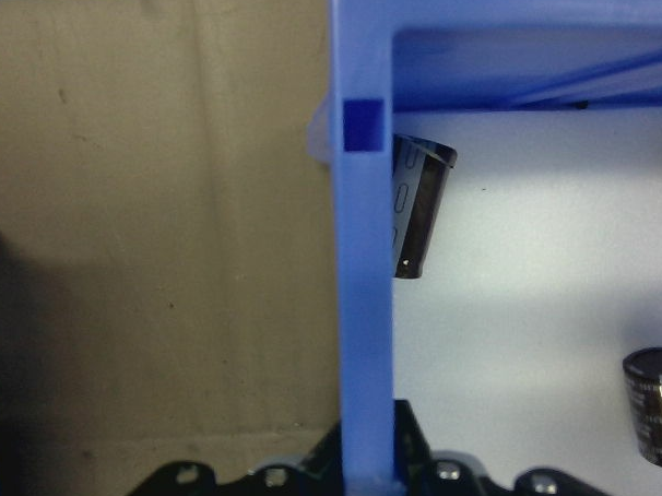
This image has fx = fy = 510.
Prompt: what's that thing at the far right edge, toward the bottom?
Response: a dark cylinder with printed text

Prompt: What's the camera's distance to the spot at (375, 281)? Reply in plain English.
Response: Its depth is about 11.3 cm.

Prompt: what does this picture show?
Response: it's a close view over the edge of a blue plastic bin holding a couple of dark cylindrical parts, with a brown surface beside it.

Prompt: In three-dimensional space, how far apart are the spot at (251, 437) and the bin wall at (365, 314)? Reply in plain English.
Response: Roughly 19.5 cm in a straight line.

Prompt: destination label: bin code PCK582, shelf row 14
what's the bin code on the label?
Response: PCK582

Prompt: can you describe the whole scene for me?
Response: a blue plastic bin with a pale, whitish bottom fills the right side, with a couple of dark cylindrical parts inside that look like capacitors. on the left is a plain brown surface that looks like cardboard. black gripper parts show along the bottom edge.

